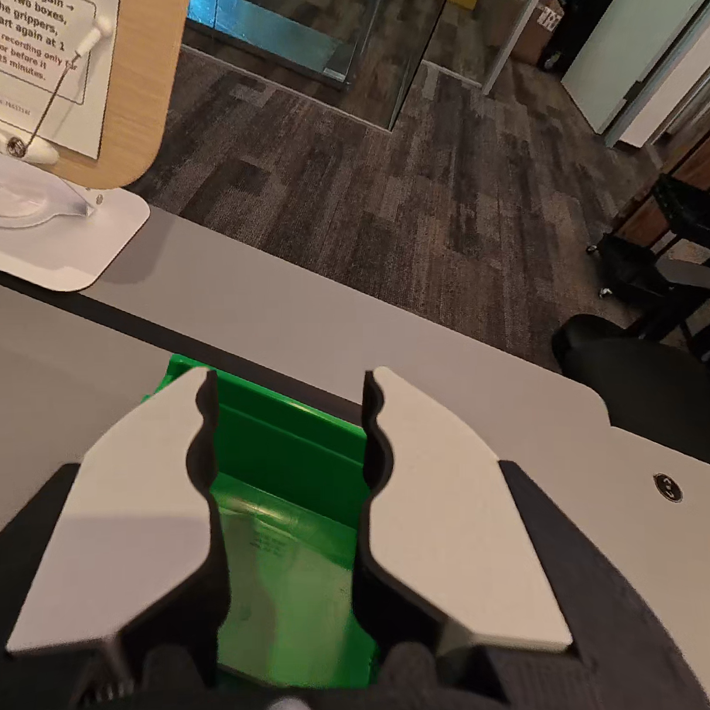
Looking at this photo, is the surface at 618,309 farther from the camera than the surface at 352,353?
Yes
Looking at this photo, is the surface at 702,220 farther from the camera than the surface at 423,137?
No
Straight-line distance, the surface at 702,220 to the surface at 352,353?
215 centimetres
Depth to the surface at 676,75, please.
342 centimetres
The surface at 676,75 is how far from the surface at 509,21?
112 centimetres
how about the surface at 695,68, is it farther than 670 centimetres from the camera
No
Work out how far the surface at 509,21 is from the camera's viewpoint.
367 centimetres
